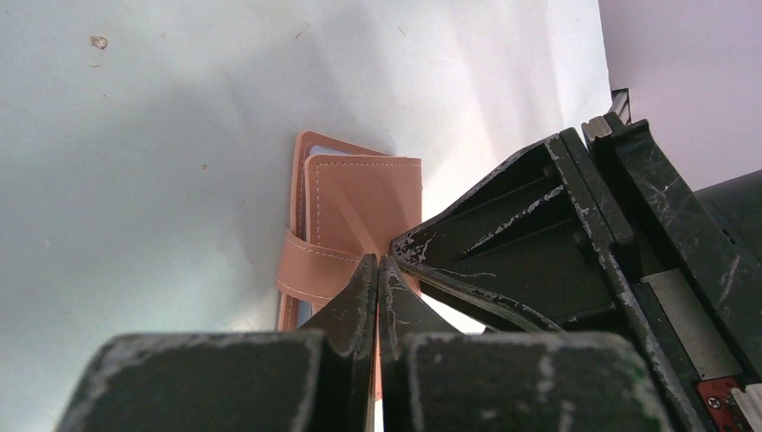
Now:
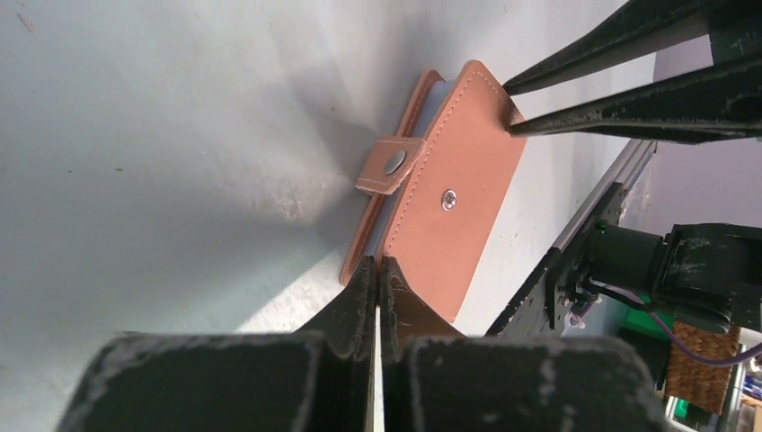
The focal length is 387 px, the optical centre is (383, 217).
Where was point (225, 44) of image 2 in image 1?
[48, 125]
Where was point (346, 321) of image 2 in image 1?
on the gripper
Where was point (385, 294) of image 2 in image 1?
on the gripper
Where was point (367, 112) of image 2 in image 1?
[250, 162]
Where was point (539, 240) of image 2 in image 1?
hidden
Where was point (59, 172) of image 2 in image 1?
out of view
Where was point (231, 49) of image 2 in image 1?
[58, 128]
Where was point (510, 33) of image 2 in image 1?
[415, 53]
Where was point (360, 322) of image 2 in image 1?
on the gripper
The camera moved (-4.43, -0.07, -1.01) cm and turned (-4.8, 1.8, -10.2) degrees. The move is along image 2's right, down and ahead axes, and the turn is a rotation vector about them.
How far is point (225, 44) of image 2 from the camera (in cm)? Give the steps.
Match in image 1: (48, 125)
Lens distortion: small
With the camera's turn undone = (48, 125) rotated by (4.8, -1.8, 10.2) degrees = (41, 24)
Disparity in x = 41 - 225 = -184 px
Pixels from centre = 41 - 383 = -342 px
Depth = (focal length * move right - pixels from centre * move ahead) / disparity = (387 * (-4.43) - (-342) * (-1.01)) / (-184) = (-1714.41 - 345.42) / (-184) = -2059.83 / (-184) = 11.2 cm
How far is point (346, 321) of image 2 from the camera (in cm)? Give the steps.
Match in image 1: it moves with the camera, so can't triangulate
Estimated depth: about 8.4 cm
